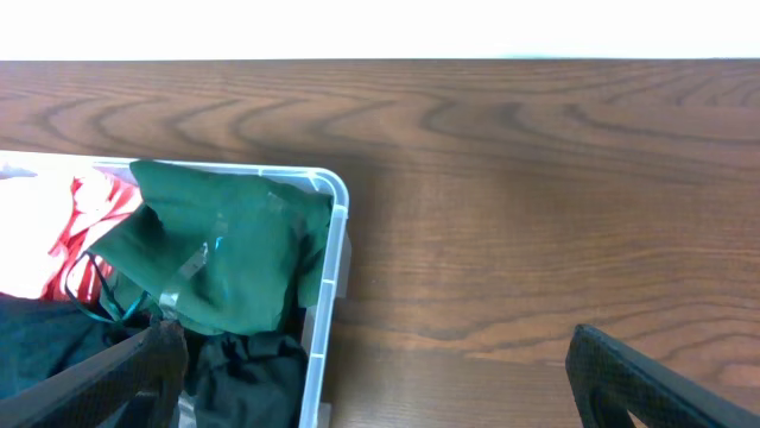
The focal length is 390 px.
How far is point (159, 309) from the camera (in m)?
0.29
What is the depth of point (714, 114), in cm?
42.3
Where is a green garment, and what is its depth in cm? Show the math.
Location: (217, 247)
Opposite edges: (104, 236), (320, 268)
Span in the image = sqrt((320 - 104)^2 + (268 - 236)^2) = 218 px
True span: about 17.4 cm
Depth = focal length * true span / span in the image = 390 * 17.4 / 218 = 31.1 cm
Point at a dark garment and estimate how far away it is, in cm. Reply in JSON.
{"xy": [246, 378], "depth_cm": 26.4}
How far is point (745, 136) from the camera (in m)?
0.41
